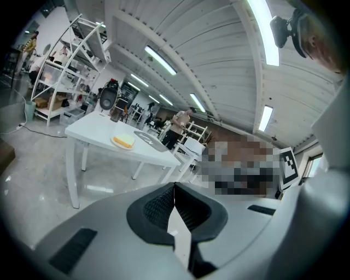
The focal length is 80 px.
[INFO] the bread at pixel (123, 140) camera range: 0.4 metres
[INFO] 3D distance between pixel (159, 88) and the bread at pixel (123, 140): 5.9 metres
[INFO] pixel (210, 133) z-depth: 4.2 metres
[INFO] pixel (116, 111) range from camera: 0.7 metres
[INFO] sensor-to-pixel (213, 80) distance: 2.1 metres
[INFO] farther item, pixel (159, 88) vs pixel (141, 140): Pixel (159, 88)
